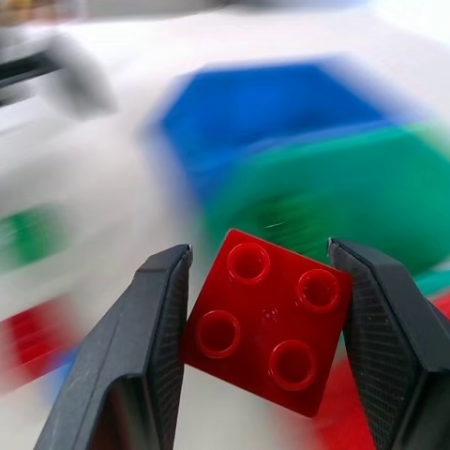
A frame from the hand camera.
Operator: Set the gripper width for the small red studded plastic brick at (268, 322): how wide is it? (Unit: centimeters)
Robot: About 3.2 cm.
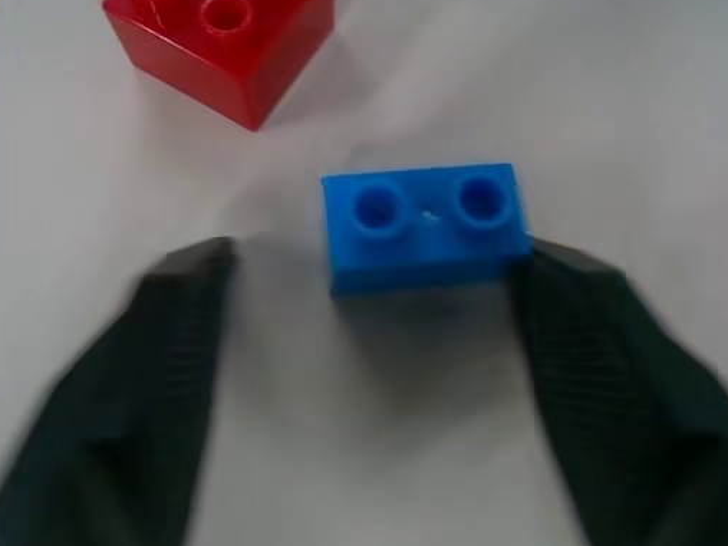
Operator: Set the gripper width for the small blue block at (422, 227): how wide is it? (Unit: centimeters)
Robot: About 2.1 cm.
